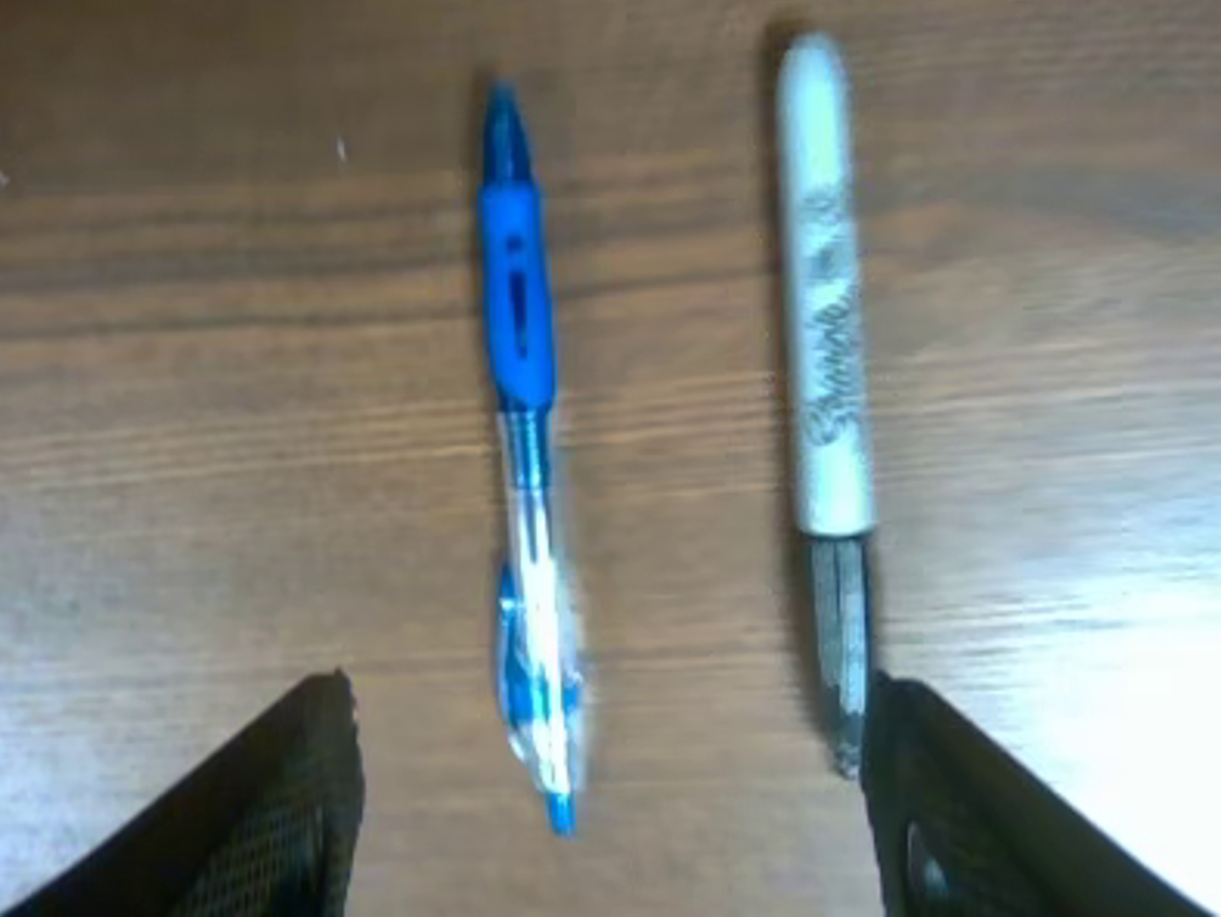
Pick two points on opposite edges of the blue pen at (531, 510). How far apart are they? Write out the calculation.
Real span ≈ 13.6 cm
Endpoints: (516, 103), (543, 796)
Span in pixels = √((543 − 516)² + (796 − 103)²) = 694 px
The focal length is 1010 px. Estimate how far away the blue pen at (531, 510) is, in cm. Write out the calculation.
Distance from the camera = focal length × real span / span in pixels = 1010 × 13.6 / 694 = 19.8 cm
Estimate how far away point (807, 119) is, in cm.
17.1
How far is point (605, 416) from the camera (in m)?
0.192
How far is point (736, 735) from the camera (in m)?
0.201
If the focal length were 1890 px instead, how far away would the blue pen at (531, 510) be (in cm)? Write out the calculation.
Distance from the camera = focal length × real span / span in pixels = 1890 × 13.6 / 694 = 37.0 cm
